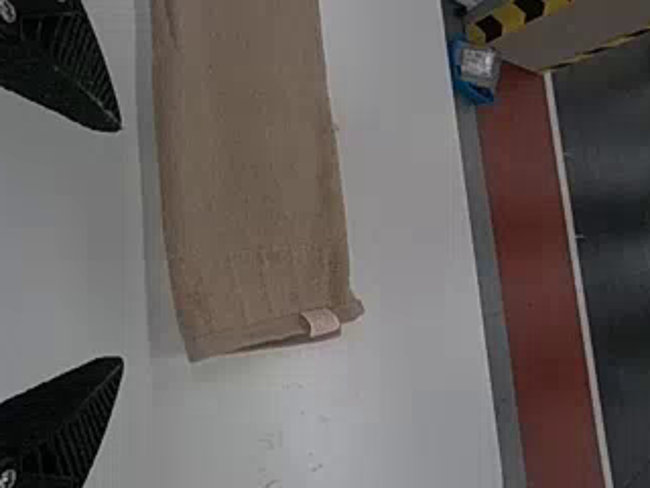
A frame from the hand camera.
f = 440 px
Q: What distance separates the spot at (514,306) from the camera? Answer in centimeters. Roughly is fine.
A: approximately 223 cm
Q: What distance separates the spot at (173,108) from the camera? Answer in centimeters. Roughly is fine.
A: approximately 32 cm
Q: What distance separates the spot at (596,423) from the camera? Answer in centimeters. Roughly is fine.
A: approximately 267 cm
Q: What distance separates the spot at (506,387) from the camera? Answer in centimeters. Roughly is fine.
A: approximately 210 cm
Q: What distance separates the spot at (315,249) from the camera? Answer in centimeters. Roughly is fine.
A: approximately 38 cm
Q: What distance separates the spot at (210,240) from the camera? Answer in centimeters. Roughly is fine.
A: approximately 32 cm
